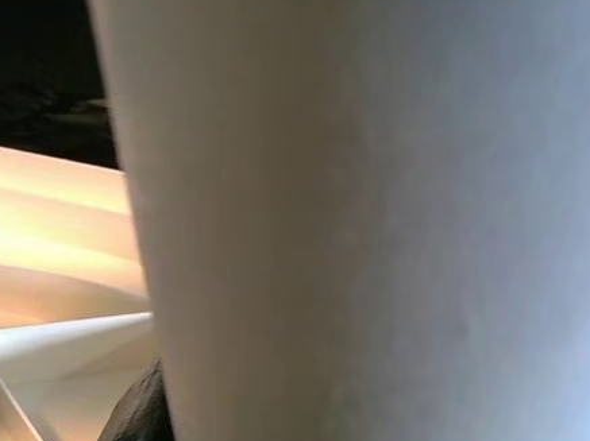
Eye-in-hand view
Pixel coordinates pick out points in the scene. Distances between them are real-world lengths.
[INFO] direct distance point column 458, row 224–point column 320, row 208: 0.5 in
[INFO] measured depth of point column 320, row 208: 1.9 in
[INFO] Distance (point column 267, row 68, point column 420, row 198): 0.7 in
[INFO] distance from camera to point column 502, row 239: 1.9 in
